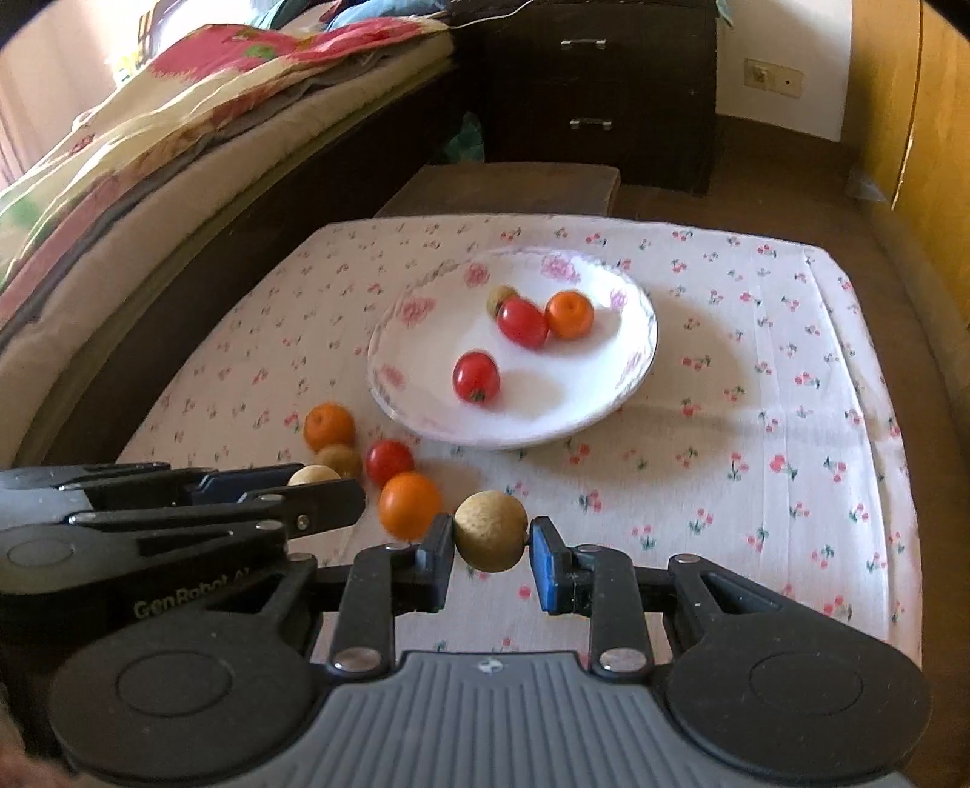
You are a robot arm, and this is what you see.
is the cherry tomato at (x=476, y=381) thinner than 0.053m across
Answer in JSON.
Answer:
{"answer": true}
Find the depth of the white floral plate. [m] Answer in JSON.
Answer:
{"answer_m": 0.275}
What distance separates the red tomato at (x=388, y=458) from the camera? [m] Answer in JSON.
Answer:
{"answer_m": 0.245}
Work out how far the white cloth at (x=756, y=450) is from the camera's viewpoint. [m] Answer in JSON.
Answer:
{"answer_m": 0.230}
